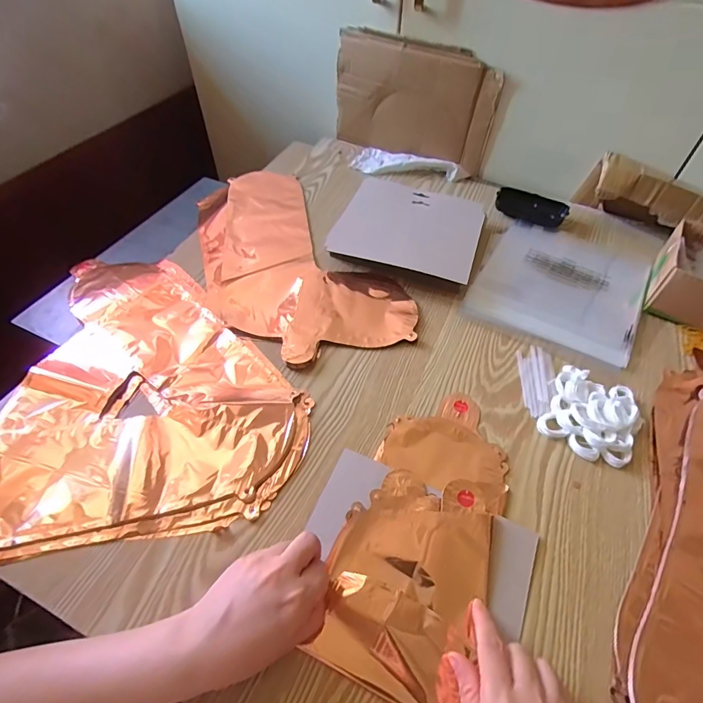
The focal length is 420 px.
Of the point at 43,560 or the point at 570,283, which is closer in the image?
the point at 43,560

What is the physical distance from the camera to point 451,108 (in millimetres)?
699

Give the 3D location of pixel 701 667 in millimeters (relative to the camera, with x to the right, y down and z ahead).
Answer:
(264, 238, 313)

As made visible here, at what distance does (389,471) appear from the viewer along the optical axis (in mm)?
403

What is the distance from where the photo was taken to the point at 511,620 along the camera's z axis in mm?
333

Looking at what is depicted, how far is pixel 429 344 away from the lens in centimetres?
51.1

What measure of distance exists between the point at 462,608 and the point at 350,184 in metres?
0.645

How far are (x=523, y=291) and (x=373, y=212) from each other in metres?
0.243

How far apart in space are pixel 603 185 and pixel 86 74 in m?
1.205

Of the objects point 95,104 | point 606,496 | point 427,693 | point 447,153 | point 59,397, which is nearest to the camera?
point 427,693

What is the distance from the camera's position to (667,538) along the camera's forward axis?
374 millimetres

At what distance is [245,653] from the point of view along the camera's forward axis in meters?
0.275

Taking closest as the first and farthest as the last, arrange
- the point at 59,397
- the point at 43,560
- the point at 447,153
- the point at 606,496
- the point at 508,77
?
1. the point at 43,560
2. the point at 606,496
3. the point at 59,397
4. the point at 508,77
5. the point at 447,153

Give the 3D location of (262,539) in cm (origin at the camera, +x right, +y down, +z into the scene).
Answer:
(-7.9, 16.6, 36.8)

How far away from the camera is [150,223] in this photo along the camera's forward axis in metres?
0.683

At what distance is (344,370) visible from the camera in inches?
19.07

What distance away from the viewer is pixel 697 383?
18.69 inches

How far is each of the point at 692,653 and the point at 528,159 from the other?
678mm

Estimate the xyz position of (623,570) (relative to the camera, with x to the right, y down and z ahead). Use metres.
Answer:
(0.235, 0.190, 0.359)

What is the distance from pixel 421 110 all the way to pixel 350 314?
435 millimetres

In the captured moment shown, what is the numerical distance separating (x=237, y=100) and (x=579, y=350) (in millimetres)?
973

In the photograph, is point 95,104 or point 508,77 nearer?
point 508,77

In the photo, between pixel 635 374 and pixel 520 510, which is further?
pixel 635 374
